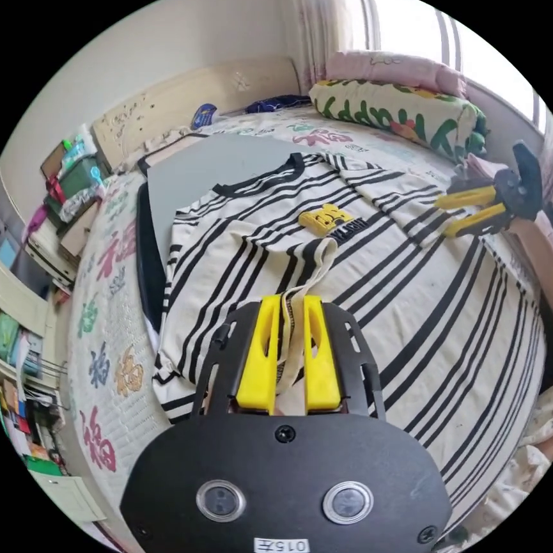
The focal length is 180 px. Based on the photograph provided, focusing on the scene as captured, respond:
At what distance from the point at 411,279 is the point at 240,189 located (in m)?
0.45

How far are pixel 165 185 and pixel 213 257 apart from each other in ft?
1.93

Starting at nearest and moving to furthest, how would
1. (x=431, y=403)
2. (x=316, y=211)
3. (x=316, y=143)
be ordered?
(x=431, y=403)
(x=316, y=211)
(x=316, y=143)

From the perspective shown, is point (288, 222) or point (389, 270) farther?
point (288, 222)

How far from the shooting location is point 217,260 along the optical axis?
32.5 centimetres

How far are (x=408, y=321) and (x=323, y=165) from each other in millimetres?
493

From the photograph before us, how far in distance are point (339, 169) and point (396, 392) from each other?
545 millimetres

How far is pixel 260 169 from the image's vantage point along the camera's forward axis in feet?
1.71

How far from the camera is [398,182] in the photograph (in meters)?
0.41

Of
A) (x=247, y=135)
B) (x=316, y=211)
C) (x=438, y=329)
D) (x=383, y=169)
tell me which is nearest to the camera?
(x=438, y=329)

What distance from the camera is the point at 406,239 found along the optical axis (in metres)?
0.29

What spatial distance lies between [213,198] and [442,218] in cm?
58.3

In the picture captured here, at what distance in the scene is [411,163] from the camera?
0.52 metres

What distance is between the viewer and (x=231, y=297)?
0.28m

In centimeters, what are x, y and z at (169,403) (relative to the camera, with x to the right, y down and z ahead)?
(-16.0, 17.6, 19.2)

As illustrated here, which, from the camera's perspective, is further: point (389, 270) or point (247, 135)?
point (247, 135)

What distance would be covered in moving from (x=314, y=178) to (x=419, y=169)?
47.7cm

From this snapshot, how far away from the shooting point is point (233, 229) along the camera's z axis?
0.36 metres

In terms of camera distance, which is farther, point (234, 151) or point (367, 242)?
point (234, 151)

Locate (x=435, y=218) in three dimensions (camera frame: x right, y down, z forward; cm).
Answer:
(36.7, -14.9, 30.9)

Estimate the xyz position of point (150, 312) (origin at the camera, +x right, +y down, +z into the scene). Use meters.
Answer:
(-0.237, 0.062, 0.287)

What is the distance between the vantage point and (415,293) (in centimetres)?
22.9

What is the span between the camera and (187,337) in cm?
24.6
